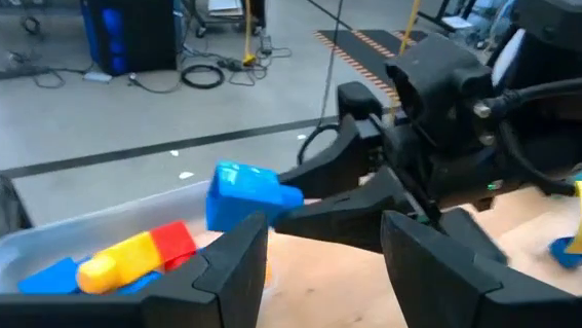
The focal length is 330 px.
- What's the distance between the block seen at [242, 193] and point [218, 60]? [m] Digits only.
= 2.465
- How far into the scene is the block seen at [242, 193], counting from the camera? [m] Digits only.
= 0.193
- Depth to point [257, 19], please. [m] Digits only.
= 2.948
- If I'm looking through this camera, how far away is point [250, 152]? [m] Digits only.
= 1.802
